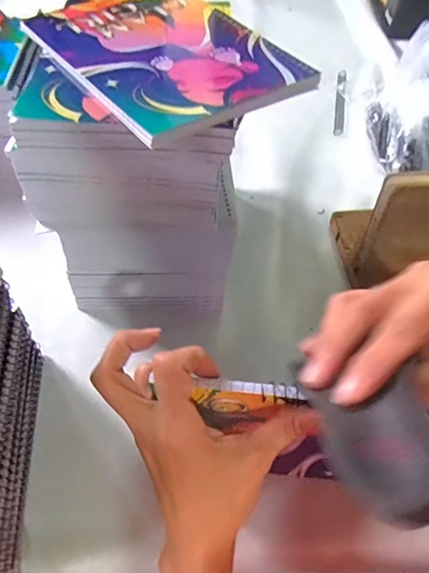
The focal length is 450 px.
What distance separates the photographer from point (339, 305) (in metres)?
0.25

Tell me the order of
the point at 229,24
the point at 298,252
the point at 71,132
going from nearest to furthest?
the point at 71,132, the point at 229,24, the point at 298,252

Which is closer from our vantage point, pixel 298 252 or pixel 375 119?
pixel 298 252

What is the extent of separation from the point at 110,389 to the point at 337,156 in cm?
47.8

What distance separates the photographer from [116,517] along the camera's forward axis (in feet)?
1.13

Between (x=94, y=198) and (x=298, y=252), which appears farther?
(x=298, y=252)

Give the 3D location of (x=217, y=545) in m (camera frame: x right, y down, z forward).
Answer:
(0.002, 0.140, 0.234)

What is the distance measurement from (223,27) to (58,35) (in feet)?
0.42

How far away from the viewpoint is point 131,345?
0.25m

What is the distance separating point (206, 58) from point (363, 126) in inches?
13.73

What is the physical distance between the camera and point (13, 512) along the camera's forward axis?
0.998ft

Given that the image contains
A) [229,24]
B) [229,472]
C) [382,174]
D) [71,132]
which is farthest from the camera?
[382,174]

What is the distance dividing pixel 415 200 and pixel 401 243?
0.138 feet

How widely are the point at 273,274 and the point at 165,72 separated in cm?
25.3

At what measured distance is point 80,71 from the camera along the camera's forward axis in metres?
0.33

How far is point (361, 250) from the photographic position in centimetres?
44.8

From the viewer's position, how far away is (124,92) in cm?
31.3

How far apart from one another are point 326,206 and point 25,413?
0.40 meters

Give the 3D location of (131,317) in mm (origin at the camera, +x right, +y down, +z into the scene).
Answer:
(-82, 32, 441)

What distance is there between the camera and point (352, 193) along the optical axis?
55.7 centimetres

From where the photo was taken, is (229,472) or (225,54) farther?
(225,54)

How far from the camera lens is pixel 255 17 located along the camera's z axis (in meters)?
0.85

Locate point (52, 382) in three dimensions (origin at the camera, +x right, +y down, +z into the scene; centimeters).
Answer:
(-14.5, 8.6, 39.5)
